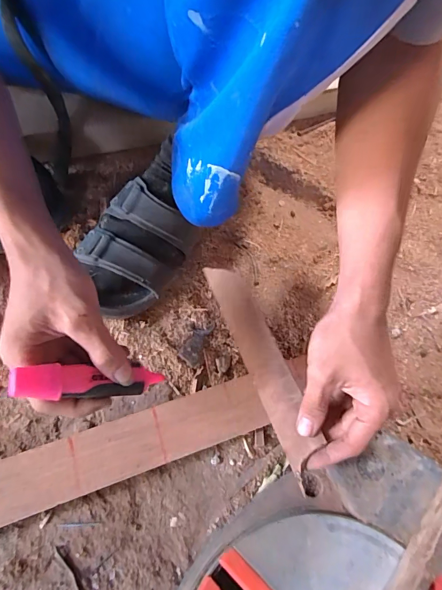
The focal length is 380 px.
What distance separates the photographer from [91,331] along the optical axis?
26.1cm

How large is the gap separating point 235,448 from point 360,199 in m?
0.259

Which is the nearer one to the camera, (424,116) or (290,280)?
(424,116)

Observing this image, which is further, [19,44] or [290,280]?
[290,280]

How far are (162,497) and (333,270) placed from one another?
0.324 m

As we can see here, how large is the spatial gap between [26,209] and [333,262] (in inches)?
14.23

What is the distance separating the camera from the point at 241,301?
407 mm

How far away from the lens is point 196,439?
361mm

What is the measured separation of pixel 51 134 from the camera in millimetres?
447

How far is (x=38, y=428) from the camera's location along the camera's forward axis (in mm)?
369

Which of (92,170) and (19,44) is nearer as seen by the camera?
(19,44)

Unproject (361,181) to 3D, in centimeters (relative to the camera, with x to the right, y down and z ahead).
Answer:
(11.3, -9.1, 30.2)

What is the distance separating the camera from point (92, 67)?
346 mm

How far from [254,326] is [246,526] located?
0.176 meters

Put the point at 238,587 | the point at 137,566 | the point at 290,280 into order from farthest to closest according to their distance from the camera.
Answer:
the point at 290,280
the point at 137,566
the point at 238,587

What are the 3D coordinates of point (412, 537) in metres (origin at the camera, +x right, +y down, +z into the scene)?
(0.154, 0.194, 0.301)

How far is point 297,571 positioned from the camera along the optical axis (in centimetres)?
29.4

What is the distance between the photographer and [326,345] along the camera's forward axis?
29.6 centimetres

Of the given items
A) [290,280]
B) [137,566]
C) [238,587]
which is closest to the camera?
[238,587]

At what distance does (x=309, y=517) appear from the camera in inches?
12.21

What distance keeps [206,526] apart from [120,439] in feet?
0.364

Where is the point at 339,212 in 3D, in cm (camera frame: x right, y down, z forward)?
(10.1, -7.0, 31.9)

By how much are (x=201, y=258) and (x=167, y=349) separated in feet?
0.425
